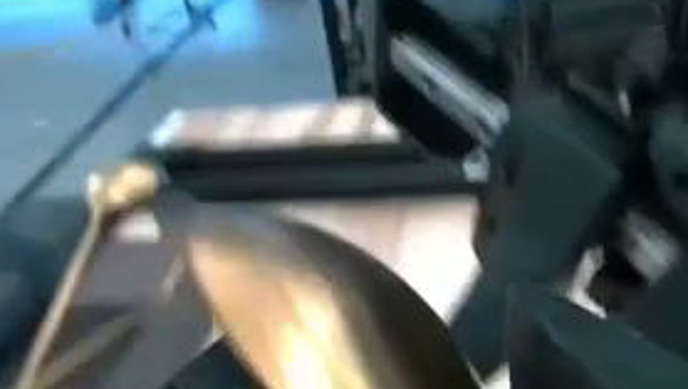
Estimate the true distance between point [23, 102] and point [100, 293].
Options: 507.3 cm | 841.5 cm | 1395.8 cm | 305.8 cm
305.8 cm
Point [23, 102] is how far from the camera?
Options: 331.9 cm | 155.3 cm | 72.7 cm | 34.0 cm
331.9 cm
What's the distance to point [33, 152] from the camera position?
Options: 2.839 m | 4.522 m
2.839 m
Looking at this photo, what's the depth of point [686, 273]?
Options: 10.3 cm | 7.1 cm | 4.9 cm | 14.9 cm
14.9 cm
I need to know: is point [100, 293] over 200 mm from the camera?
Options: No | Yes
Yes
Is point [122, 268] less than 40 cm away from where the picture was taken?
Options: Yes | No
No
